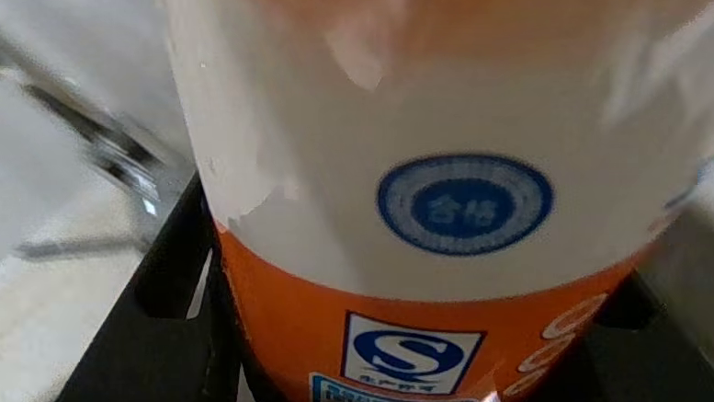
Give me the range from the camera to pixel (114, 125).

Approximately 38.6 cm.

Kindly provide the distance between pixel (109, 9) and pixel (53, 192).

Approximately 16.3 cm.

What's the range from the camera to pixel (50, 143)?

Approximately 44.0 cm.

